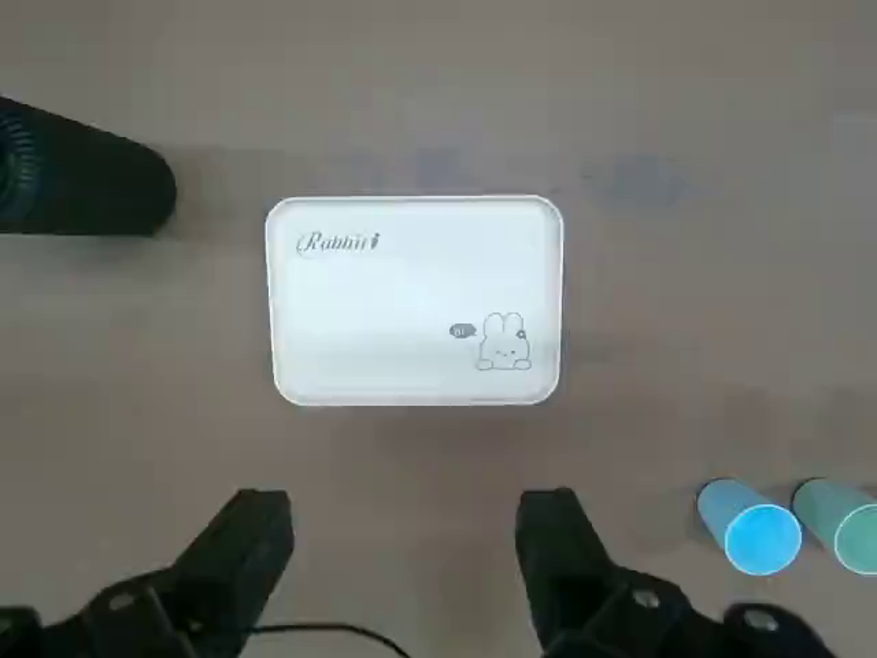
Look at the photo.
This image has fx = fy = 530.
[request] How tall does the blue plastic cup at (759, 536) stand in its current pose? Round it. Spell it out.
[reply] Eight centimetres.
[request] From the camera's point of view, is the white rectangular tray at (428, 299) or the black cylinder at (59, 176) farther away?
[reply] The white rectangular tray.
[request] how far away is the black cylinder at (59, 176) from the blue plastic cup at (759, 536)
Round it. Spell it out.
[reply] Sixty-nine centimetres.
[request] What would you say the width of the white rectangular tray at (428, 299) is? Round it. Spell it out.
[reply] Twenty-two centimetres.
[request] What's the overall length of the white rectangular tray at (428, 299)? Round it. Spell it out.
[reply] Thirty-one centimetres.
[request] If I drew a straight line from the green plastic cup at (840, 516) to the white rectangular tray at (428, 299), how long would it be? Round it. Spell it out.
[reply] Forty-seven centimetres.
